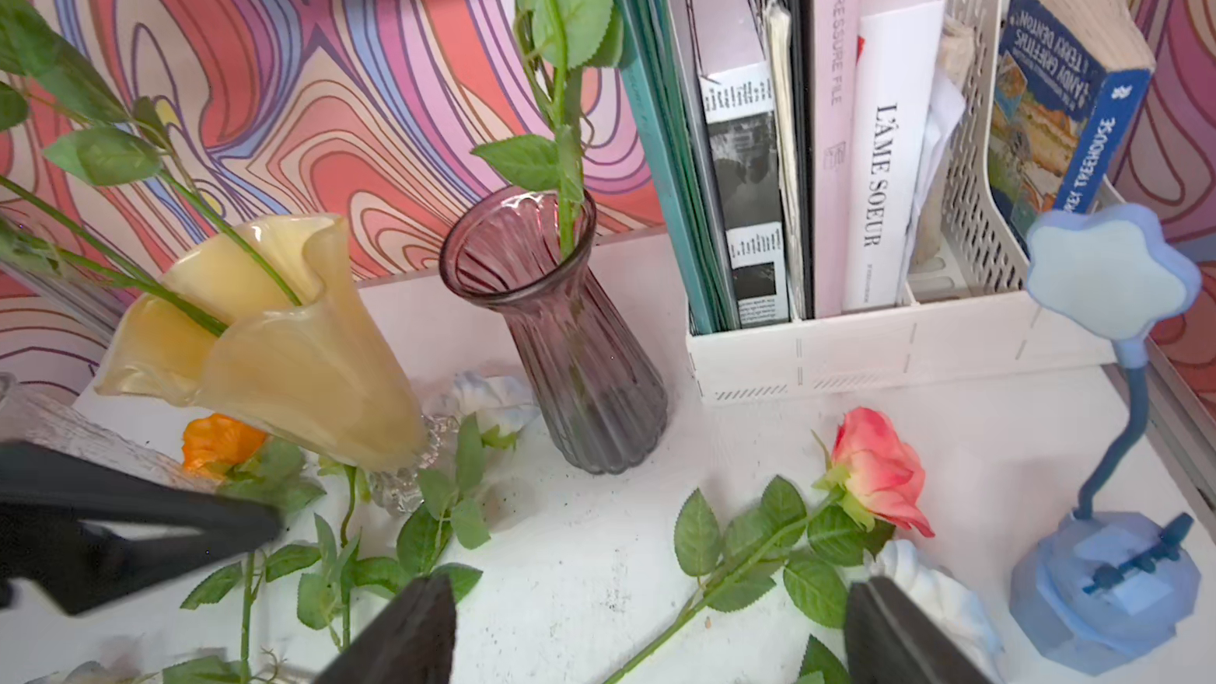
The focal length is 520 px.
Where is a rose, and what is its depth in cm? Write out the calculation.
Pixel: (874, 468)
Opposite edges: (851, 517), (913, 449)
Span in the image = √((913 − 851)² + (517 − 449)²) = 92 px
Physical span ≈ 6.0 cm
Depth = focal length × physical span / span in the image = 520 × 6.0 / 92 = 33.9 cm
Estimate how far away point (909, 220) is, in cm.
35.1
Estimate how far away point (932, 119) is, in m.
0.30
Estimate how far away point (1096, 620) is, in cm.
25.3
